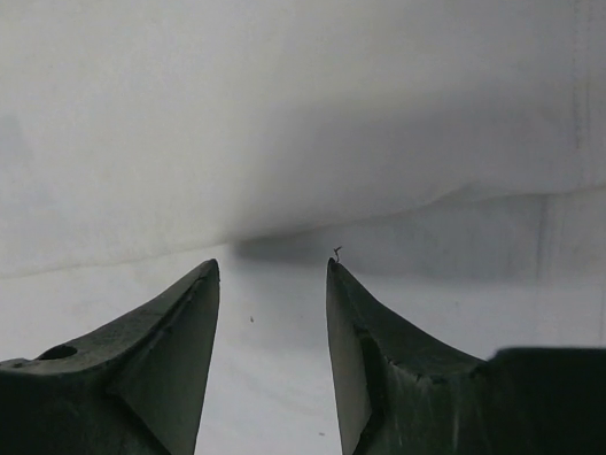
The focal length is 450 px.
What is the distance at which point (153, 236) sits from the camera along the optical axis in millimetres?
160

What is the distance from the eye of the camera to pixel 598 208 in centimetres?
14.2

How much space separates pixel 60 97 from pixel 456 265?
5.57 inches

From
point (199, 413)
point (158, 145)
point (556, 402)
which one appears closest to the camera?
point (556, 402)

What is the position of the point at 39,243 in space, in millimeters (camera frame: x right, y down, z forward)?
(-98, 6, 163)

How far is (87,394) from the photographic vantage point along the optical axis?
0.05 meters

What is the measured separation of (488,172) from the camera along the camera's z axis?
0.14 metres

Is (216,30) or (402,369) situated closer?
(402,369)

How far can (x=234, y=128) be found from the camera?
0.14 meters

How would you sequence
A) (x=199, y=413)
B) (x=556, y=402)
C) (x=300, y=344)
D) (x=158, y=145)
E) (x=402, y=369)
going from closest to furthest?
(x=556, y=402)
(x=402, y=369)
(x=199, y=413)
(x=158, y=145)
(x=300, y=344)

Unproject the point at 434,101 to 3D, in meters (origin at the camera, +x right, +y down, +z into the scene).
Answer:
(0.038, -0.036, 0.131)

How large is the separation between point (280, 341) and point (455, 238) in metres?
0.08

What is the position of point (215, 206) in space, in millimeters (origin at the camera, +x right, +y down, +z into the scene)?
(-30, -7, 153)

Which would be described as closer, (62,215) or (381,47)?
(381,47)

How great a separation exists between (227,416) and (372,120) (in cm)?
14.4

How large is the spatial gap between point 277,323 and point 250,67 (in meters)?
0.09

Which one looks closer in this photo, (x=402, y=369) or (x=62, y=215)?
(x=402, y=369)

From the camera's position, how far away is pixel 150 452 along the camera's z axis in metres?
0.08

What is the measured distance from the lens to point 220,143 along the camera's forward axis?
0.14 m

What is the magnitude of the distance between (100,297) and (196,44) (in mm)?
104

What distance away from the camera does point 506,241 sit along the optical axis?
0.493 feet

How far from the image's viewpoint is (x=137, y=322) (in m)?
0.09
